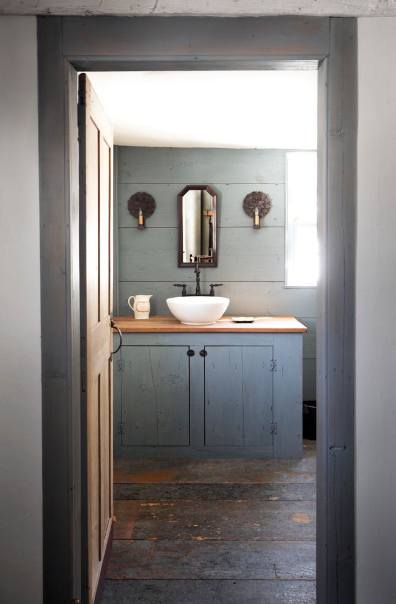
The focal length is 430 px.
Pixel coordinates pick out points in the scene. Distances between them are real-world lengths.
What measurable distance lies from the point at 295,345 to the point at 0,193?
2.18 m

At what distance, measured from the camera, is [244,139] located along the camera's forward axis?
3391 millimetres

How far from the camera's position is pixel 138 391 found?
3.09 meters

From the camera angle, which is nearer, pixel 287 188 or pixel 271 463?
pixel 271 463

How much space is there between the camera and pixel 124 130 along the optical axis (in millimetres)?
3207

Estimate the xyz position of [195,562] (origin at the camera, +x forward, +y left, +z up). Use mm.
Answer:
(2000, 10, -1219)

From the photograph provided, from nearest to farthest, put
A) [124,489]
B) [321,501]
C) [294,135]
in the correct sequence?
[321,501] < [124,489] < [294,135]

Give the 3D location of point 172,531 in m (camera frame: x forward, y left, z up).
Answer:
(2.24, 0.14, -1.20)

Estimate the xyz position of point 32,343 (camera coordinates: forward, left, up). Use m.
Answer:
(1.50, 0.58, -0.14)

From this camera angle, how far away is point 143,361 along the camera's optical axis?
3078 millimetres

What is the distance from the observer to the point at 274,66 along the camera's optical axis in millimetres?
1532

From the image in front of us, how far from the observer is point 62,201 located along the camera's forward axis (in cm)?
147

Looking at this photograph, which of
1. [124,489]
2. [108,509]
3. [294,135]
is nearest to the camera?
[108,509]

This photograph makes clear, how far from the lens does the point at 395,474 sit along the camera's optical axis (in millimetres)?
1508

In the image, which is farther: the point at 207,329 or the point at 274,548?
the point at 207,329

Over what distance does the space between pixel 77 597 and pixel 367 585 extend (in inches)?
40.1

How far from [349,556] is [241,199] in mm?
2774

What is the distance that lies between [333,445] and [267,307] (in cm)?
224

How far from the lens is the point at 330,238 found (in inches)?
58.9

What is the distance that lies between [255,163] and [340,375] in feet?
8.37

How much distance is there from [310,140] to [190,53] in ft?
7.21

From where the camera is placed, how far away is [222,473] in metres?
2.89

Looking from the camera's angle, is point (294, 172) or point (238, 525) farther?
point (294, 172)
